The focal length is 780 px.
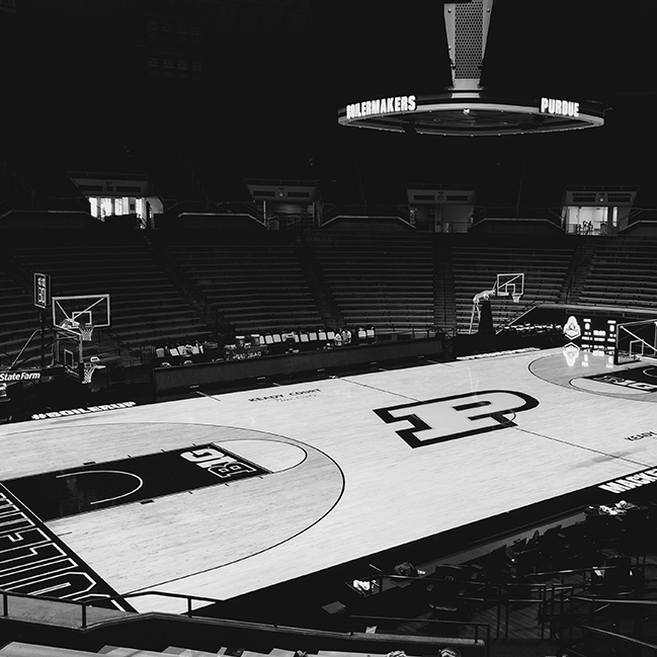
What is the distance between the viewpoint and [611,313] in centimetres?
2958

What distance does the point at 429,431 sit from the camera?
18.4m

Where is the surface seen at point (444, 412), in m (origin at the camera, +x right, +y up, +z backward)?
(3.02, -2.18, -20.15)

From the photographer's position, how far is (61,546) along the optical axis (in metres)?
12.0

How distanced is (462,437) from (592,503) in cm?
444

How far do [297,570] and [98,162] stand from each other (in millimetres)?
28755

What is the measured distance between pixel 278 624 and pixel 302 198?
31.5 metres

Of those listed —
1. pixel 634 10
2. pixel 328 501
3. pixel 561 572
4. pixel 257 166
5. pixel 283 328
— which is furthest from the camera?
pixel 257 166

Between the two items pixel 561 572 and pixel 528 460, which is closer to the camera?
pixel 561 572

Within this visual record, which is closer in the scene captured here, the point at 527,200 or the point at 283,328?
the point at 283,328

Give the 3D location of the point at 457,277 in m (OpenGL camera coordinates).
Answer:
(5.83, 2.30, -35.06)

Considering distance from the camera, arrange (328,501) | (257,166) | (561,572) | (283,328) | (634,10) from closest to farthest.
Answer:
1. (561,572)
2. (328,501)
3. (634,10)
4. (283,328)
5. (257,166)

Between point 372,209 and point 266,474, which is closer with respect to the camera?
point 266,474

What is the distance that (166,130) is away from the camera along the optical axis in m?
37.2

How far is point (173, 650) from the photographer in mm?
8284

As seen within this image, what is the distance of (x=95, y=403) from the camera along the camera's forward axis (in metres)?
20.9

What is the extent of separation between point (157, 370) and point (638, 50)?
28.0 m

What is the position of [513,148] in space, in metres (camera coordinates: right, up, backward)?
(9.52, 9.26, -39.58)

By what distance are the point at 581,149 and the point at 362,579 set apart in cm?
3306

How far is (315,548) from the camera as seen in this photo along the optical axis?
39.4 feet

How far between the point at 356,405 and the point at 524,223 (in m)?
20.2

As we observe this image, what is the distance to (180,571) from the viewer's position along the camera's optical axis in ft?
36.7

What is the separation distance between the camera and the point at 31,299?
26931mm
